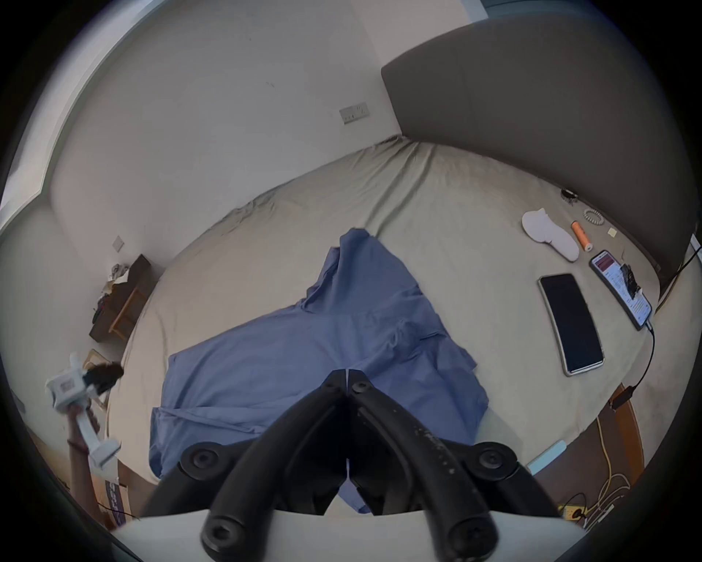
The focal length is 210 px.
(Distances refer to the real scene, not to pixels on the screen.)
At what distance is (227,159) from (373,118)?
3.169ft

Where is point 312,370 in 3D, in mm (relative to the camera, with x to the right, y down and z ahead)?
(-56, 126, 276)

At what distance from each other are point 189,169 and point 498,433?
1.73 metres

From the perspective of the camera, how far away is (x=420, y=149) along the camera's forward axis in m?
0.80

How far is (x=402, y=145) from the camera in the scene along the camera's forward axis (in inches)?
37.74

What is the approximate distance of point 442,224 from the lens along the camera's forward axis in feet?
1.32

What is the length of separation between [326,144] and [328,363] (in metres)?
1.29

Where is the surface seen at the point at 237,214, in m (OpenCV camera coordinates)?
(-0.726, -0.424, 1.153)

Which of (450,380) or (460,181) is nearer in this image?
(450,380)

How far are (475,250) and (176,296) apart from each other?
1.06 meters

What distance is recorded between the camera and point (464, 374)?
0.19 meters

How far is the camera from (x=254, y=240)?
717 mm

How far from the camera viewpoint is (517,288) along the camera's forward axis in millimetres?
247

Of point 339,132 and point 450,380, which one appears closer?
point 450,380

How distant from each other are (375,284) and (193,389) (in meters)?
0.44

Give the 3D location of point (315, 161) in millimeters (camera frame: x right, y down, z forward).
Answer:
(-226, -766, 1173)

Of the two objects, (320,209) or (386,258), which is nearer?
(386,258)

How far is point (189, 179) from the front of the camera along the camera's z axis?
1.01m

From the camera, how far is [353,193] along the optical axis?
66.9cm

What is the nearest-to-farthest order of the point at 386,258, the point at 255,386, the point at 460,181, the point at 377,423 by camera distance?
the point at 377,423
the point at 255,386
the point at 386,258
the point at 460,181

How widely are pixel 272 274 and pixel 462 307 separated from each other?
430mm

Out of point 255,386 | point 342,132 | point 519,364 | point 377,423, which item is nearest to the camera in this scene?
point 377,423

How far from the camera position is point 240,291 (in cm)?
50.5
